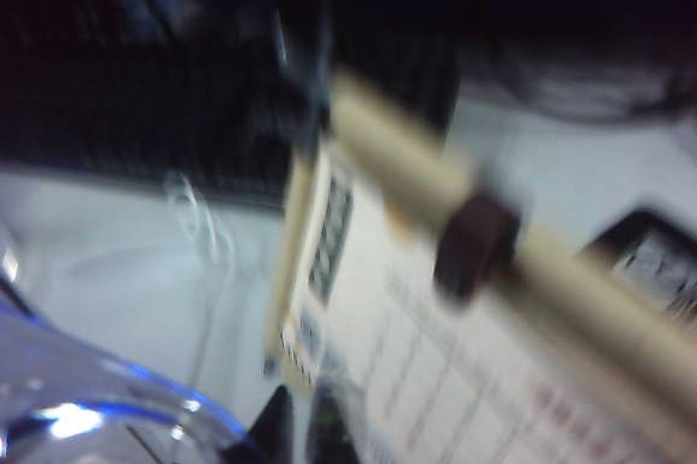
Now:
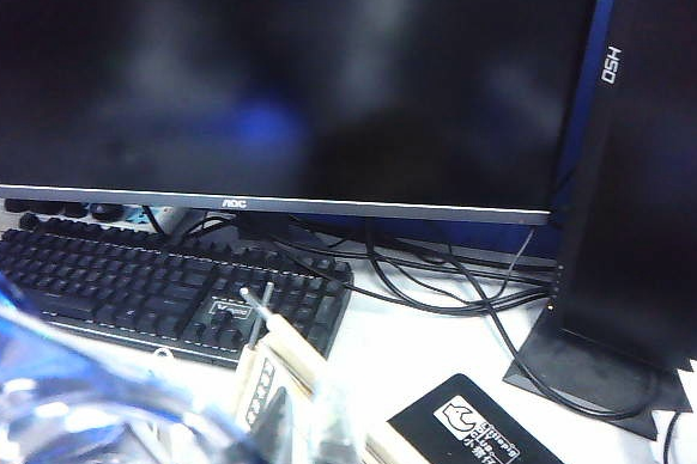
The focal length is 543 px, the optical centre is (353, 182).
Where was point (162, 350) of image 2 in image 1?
[184, 194]
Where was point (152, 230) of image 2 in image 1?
[164, 39]
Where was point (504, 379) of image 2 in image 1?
out of view
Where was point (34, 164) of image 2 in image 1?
out of view
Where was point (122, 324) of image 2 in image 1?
[129, 162]
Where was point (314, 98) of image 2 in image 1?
out of view
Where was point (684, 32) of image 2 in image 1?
out of view
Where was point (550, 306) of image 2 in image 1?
out of view
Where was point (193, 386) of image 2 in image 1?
[235, 241]
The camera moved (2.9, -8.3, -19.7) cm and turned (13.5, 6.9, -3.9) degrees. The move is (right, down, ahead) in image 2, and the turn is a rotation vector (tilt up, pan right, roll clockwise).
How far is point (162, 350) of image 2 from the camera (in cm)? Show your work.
Same point in image 1: (184, 194)
Lens distortion: small
Corrected for the turn = (184, 194) rotated by (-13.5, -6.9, 3.9) degrees = (97, 314)
Shift in x = 97 − 162 = -65 px
Pixels from centre = 97 − 353 = -256 px
Depth = (focal length × move right − pixels from centre × move ahead) ÷ shift = (543 × 2.9 − (-256) × (-19.7)) ÷ (-65) = (1574.7 − 5043.2) ÷ (-65) = -3468.5 ÷ (-65) = 53.4 cm
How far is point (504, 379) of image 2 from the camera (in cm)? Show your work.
Same point in image 1: out of view, so can't triangulate
Estimated depth ≈ 53.8 cm
